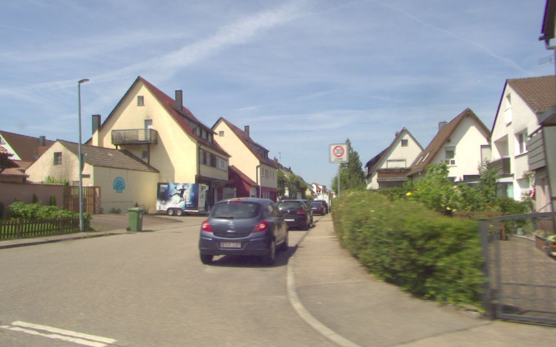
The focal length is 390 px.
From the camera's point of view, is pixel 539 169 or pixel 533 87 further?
pixel 533 87

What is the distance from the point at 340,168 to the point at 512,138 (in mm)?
21895

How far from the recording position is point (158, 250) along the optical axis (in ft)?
36.4

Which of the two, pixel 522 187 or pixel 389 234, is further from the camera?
pixel 522 187

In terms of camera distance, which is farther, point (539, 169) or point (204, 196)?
point (204, 196)

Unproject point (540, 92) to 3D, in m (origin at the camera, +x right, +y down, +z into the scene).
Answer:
(14.54, -4.29, 22.39)

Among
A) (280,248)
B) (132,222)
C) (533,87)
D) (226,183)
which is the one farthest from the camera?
(226,183)

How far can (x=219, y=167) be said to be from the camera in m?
43.1

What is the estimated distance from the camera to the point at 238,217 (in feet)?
29.3

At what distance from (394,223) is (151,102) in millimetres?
33523

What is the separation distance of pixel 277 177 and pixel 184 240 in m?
56.7

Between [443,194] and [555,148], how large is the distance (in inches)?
105

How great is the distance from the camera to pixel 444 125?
44.8 meters

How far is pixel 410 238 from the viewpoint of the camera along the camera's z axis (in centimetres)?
523

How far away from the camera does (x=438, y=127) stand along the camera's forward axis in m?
45.0

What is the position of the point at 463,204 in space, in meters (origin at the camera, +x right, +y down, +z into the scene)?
(7.01, 1.13, 15.07)

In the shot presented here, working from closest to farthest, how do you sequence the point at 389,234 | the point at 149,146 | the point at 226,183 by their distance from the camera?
the point at 389,234, the point at 149,146, the point at 226,183

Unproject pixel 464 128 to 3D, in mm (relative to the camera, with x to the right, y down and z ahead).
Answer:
(16646, -3870, 35660)

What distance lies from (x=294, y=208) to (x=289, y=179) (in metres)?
54.9

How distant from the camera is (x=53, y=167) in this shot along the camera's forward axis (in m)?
28.2

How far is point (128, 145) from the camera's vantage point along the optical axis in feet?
116

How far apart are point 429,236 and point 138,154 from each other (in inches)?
1327

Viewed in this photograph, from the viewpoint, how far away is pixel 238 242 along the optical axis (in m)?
8.29
